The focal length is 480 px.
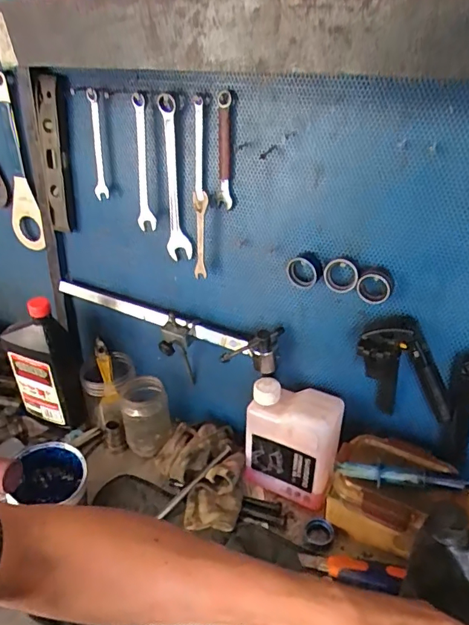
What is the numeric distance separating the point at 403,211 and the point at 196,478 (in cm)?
46.2

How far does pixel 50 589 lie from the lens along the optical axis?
0.348 meters

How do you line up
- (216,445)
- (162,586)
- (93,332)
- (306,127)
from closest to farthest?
(162,586) → (306,127) → (216,445) → (93,332)

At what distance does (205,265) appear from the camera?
0.657 meters

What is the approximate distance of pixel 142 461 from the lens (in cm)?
78.2

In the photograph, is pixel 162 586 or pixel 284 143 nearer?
pixel 162 586

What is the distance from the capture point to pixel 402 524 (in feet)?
1.795

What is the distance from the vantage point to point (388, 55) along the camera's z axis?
27.9 cm

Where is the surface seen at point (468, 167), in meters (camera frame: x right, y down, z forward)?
(0.231, -0.143, 0.477)

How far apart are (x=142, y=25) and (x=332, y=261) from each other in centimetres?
32.0

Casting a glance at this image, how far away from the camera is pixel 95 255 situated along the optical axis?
755 mm

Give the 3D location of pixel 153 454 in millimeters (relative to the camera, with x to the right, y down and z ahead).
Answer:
(-125, 221, 746)

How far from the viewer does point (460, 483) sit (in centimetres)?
54.5

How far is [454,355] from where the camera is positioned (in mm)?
560

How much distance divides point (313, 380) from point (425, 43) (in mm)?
455

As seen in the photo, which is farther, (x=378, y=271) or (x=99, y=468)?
(x=99, y=468)

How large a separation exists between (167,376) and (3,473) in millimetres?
369

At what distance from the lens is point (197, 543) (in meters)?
0.380

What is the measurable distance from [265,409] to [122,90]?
1.487 feet

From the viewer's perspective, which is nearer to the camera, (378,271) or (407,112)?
(407,112)

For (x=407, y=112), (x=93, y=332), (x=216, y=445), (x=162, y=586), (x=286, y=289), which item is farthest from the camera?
(x=93, y=332)

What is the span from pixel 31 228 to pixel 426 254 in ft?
2.017

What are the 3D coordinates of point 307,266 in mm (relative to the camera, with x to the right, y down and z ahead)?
(89, -56, 582)
